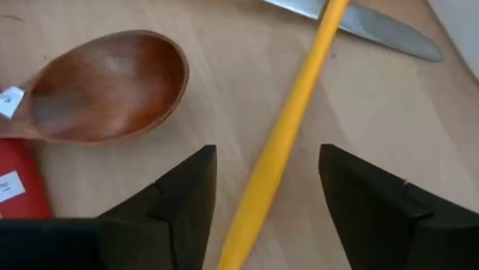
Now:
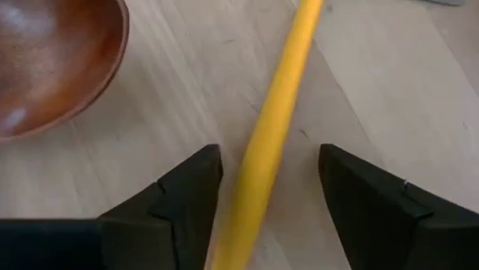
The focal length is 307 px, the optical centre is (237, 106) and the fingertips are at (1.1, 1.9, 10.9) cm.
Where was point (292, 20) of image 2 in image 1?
[304, 60]
